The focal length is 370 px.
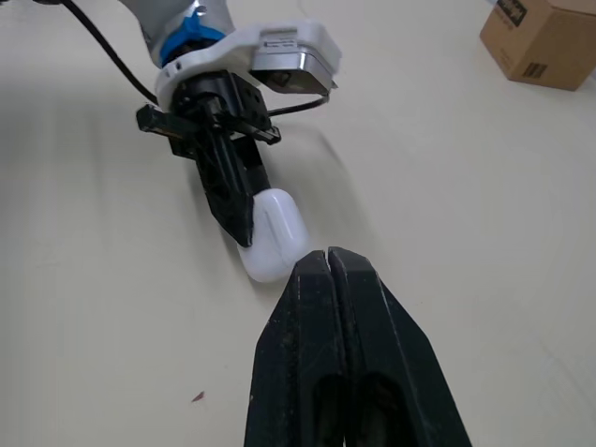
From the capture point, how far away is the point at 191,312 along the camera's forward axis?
22.3 centimetres

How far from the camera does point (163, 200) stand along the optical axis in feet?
0.886

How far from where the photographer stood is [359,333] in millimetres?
63

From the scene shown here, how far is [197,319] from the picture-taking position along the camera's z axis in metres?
0.221

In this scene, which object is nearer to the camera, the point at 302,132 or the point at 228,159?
the point at 228,159

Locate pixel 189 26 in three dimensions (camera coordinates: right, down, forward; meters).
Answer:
(-0.069, -0.125, 0.231)

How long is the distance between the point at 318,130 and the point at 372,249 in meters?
0.135

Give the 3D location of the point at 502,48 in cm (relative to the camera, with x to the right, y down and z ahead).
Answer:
(28.8, -24.6, 50.8)

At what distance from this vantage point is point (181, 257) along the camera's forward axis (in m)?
0.245

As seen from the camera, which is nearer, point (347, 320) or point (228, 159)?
point (347, 320)

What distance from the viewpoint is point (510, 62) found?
48.9 cm

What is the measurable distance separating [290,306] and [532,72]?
0.561 metres

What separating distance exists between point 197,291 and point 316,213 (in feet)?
0.360

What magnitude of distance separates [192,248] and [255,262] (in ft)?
0.170

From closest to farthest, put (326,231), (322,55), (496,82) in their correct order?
(322,55) < (326,231) < (496,82)

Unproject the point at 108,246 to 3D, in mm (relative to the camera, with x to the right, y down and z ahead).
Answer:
(-126, 16, 241)

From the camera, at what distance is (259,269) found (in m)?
0.225

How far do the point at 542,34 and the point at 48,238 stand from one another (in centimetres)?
56.0

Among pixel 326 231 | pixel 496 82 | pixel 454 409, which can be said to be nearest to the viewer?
pixel 454 409

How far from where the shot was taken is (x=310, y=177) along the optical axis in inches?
12.30

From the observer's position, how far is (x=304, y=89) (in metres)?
0.227

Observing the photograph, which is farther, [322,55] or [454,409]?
[322,55]

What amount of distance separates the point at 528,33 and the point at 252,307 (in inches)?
19.31
